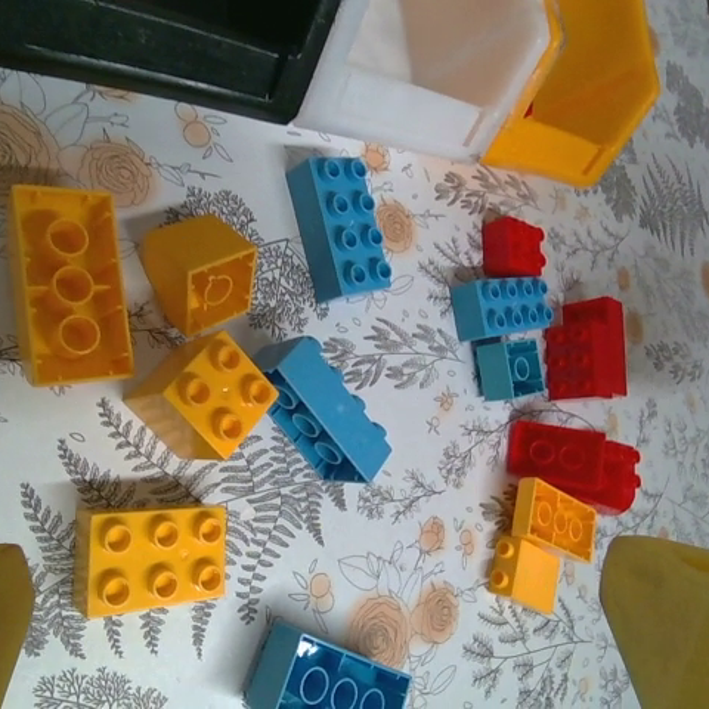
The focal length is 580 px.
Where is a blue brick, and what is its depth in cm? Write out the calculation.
Pixel: (334, 206)
Edges: (323, 158), (355, 295)
Span in the image = sqrt((355 - 323)**2 + (295 - 158)**2) = 141 px
True span ~ 6.2 cm
Distance from the camera = focal length * true span / span in the image = 580 * 6.2 / 141 = 25.5 cm
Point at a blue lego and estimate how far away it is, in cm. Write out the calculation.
Pixel: (321, 417)
Edges: (270, 346), (370, 480)
Span in the image = sqrt((370 - 270)**2 + (480 - 346)**2) = 167 px
True span ~ 6.7 cm
Distance from the camera = focal length * true span / span in the image = 580 * 6.7 / 167 = 23.3 cm
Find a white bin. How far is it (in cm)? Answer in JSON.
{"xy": [442, 70], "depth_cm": 31.0}
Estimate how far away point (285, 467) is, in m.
0.247
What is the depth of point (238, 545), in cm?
23.0
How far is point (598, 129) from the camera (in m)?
0.363
